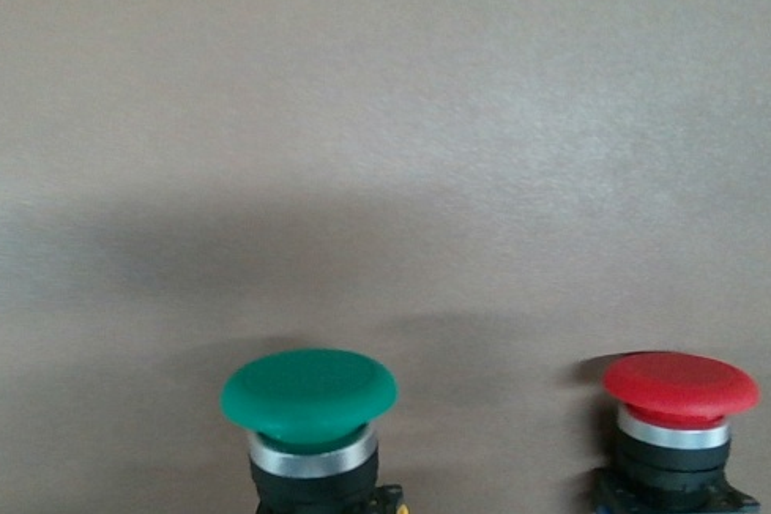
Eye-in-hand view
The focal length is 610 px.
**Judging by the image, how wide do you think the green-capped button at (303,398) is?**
38 mm.

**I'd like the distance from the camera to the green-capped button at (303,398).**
130 mm.

